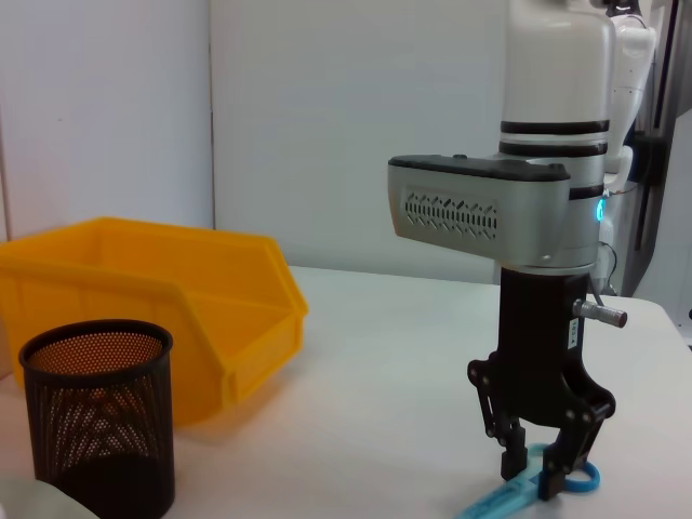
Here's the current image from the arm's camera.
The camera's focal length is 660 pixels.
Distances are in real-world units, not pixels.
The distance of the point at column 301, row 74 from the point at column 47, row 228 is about 0.400 meters.
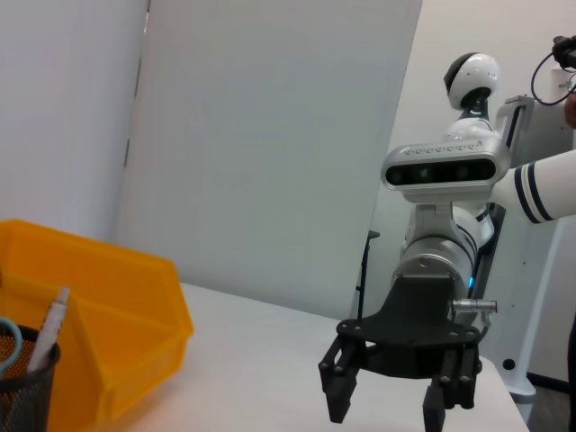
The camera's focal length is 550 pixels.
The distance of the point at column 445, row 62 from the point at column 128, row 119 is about 2.198 meters.
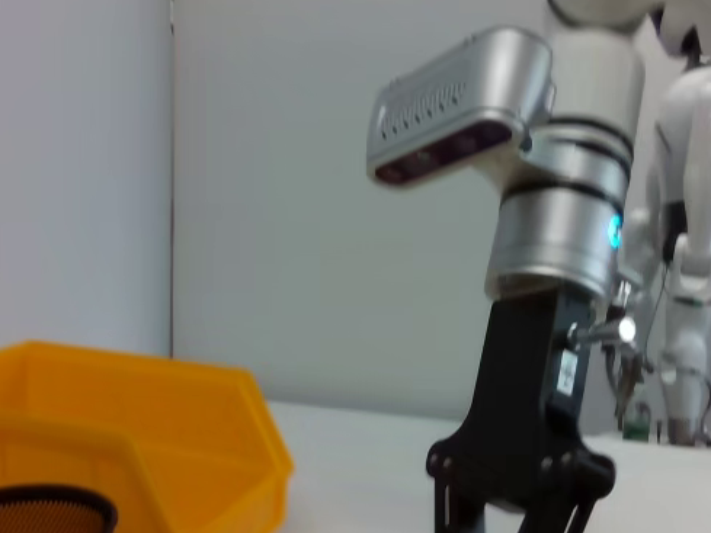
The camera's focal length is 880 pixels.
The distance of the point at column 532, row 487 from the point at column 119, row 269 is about 0.541 meters.
